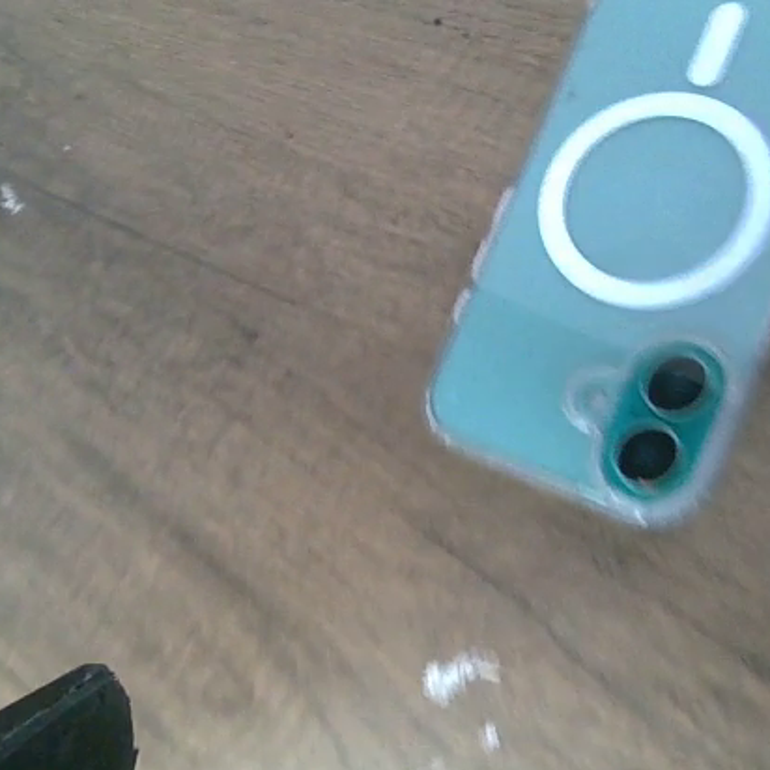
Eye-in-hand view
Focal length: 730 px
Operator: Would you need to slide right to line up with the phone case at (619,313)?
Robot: yes
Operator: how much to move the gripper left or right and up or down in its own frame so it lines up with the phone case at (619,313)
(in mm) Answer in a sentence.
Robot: In the gripper's frame, pointing the fingers straight at the phone case at (619,313) calls for a shift of 40 mm right and 27 mm up.
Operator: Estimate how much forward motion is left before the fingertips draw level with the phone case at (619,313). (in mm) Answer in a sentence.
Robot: Ignoring sideways offset, the phone case at (619,313) is ahead of the fingertips along the gripper's axis by 102 mm.
